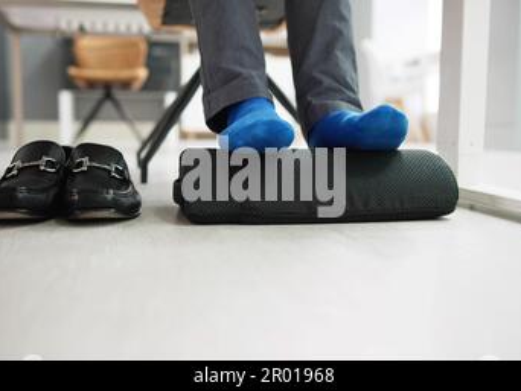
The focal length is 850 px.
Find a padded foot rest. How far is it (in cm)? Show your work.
Pixel: (357, 201)
Edges: (174, 189), (457, 186)
Size in pixels = √((457 − 174)² + (189 − 186)²) = 283 px
Physical size ≈ 42.3 cm
Depth = focal length × physical size ÷ size in pixels = 850 × 42.3 ÷ 283 = 127.0 cm
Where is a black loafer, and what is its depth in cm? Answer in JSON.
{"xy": [28, 184], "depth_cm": 122.3}
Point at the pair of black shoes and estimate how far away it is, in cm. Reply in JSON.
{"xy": [63, 184], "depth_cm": 130.3}
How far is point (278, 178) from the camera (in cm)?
124.2
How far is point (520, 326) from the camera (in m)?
0.84
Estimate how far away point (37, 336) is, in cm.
82.4
